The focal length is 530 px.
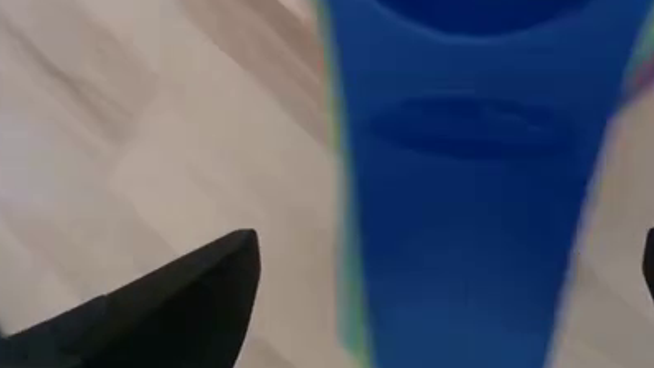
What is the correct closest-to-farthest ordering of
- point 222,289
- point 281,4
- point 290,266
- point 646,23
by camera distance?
1. point 646,23
2. point 222,289
3. point 281,4
4. point 290,266

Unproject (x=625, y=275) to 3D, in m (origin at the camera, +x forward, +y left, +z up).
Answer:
(0.135, -0.081, -0.025)

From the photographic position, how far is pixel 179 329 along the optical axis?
3.20 inches

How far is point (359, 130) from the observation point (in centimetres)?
8.3

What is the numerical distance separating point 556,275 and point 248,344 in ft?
0.448

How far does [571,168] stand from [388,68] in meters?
0.030

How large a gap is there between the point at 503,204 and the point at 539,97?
0.017m

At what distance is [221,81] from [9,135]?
0.097 meters

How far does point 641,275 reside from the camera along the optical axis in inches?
5.26

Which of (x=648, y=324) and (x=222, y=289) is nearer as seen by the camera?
(x=222, y=289)

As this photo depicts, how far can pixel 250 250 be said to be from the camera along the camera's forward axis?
105 millimetres

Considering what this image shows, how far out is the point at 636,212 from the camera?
5.13 inches

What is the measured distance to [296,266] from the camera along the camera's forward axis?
178mm

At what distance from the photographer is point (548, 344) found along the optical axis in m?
0.087

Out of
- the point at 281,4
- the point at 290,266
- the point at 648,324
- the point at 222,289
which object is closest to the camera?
the point at 222,289

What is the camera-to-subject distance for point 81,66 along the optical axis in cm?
19.5

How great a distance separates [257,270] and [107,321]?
0.042m

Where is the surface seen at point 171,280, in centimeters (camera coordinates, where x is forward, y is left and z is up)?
(8.5, 2.3, -1.4)

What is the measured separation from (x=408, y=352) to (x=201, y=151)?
11.1cm

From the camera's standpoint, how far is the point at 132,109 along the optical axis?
190 mm

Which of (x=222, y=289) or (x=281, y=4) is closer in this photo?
(x=222, y=289)

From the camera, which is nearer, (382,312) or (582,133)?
(582,133)

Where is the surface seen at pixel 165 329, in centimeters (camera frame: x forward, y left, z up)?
(7.7, 2.2, -2.0)
